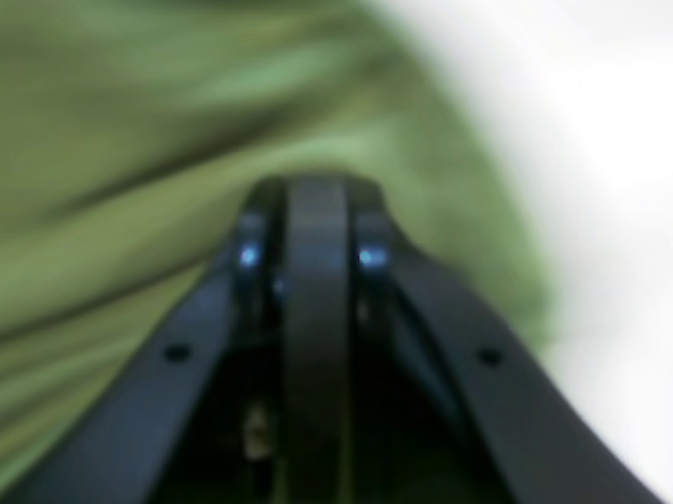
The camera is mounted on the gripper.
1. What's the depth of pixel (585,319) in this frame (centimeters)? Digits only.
12.5
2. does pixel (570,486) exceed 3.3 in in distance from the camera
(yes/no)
no
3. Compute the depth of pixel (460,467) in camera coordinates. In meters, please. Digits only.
0.073
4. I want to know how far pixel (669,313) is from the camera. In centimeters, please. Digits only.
12.5
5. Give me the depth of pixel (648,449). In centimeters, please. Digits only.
12.7
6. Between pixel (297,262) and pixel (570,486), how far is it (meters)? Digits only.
0.040
